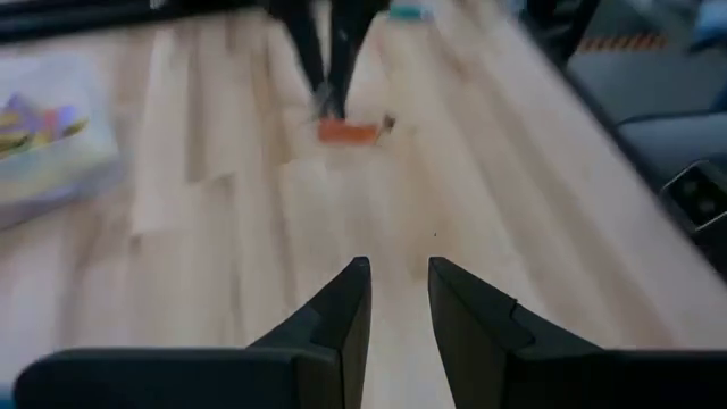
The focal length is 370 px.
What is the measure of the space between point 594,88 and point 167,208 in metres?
0.447

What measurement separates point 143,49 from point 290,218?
32.1 centimetres

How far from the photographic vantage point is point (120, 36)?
46.3 centimetres

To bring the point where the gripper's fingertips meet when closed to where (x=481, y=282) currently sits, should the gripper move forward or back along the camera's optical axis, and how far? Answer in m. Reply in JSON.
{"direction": "back", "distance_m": 0.023}

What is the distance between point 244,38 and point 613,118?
429mm

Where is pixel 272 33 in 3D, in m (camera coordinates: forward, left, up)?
(0.459, 0.119, 0.219)

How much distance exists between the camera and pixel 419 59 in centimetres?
42.6

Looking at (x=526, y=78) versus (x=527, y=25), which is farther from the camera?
(x=527, y=25)

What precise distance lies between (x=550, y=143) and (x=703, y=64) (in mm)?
1928

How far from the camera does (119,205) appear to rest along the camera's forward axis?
32.6 cm

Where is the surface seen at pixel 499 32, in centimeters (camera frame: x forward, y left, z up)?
(45.1, -16.4, 21.7)

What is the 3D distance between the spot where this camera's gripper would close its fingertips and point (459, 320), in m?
0.033

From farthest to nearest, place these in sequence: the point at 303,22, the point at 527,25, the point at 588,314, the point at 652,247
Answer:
the point at 527,25 > the point at 652,247 > the point at 588,314 > the point at 303,22

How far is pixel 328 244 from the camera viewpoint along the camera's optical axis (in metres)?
0.302

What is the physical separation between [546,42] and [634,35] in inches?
70.86

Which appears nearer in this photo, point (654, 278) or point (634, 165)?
point (654, 278)

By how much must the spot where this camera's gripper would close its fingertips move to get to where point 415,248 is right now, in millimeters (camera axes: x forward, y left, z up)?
(189, -29, -13)

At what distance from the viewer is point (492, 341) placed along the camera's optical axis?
0.063 meters

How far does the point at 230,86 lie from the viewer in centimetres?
40.8

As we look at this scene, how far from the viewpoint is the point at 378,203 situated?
32.2cm

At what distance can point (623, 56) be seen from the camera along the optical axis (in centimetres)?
166.7

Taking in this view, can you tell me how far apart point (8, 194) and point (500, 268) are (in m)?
0.399

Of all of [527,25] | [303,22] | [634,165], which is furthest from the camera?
[527,25]

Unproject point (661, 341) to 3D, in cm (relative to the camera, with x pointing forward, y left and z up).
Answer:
(25.5, -20.7, -9.4)

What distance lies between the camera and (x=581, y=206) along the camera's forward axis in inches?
12.42

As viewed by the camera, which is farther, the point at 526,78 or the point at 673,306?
the point at 526,78

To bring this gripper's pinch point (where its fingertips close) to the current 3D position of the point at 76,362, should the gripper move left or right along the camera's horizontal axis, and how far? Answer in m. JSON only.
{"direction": "left", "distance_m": 0.038}
